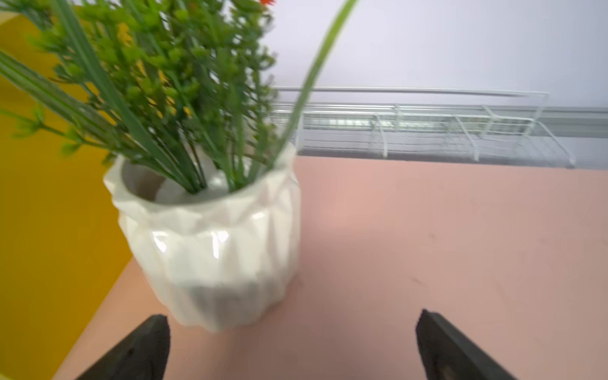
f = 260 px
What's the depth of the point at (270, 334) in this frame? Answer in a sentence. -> It's 5.5 in away.
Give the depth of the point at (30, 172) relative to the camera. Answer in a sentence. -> I'd estimate 4.2 in.
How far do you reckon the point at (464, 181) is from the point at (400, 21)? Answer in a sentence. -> I'd say 8.2 in.
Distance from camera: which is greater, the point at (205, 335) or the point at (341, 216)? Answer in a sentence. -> The point at (341, 216) lies farther out.
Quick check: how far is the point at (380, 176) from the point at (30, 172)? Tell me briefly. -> Looks like 9.2 in.
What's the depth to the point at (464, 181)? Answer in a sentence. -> It's 9.3 in away.
